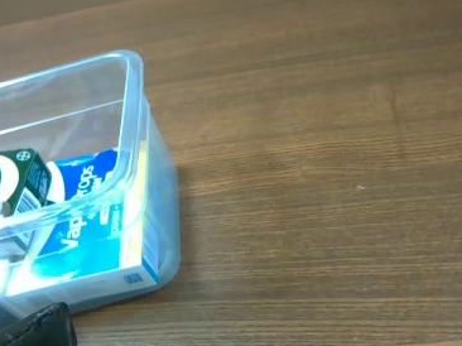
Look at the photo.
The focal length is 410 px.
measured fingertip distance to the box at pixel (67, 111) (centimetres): 26
